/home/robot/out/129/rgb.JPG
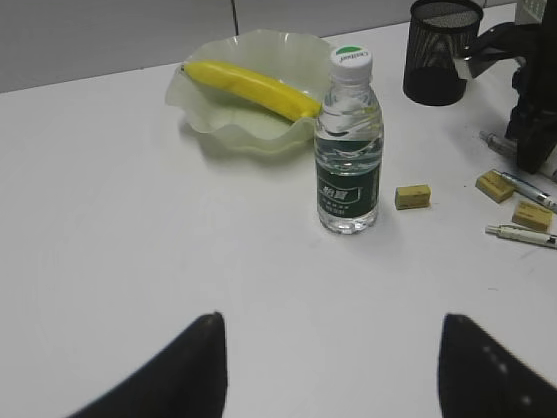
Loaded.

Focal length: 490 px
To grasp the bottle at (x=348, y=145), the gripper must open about fifty-six millimetres.
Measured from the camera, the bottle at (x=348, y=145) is three hundred ninety-one millimetres away.
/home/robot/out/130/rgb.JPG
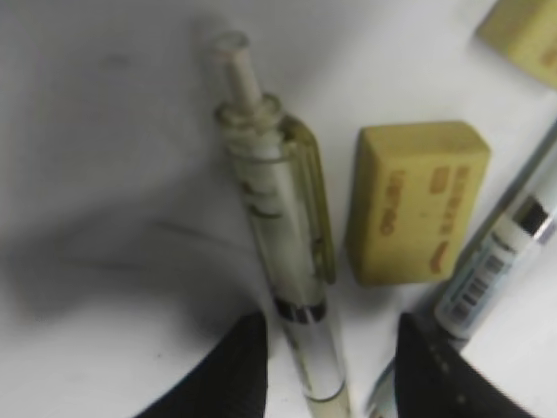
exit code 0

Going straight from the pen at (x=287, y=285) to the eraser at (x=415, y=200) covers thirty-one millimetres.
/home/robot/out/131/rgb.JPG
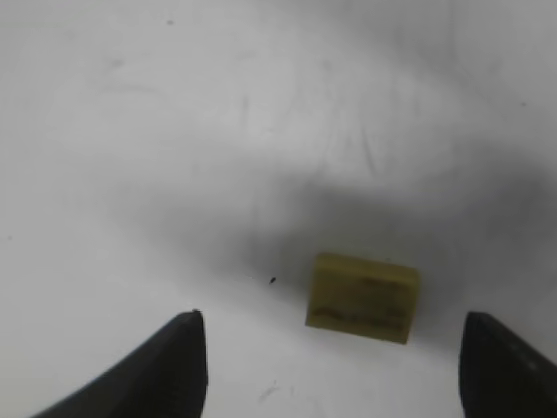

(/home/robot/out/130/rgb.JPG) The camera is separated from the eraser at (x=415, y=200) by eighty-seven millimetres.
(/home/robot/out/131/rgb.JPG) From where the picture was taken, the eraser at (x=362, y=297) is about one hundred forty-five millimetres away.
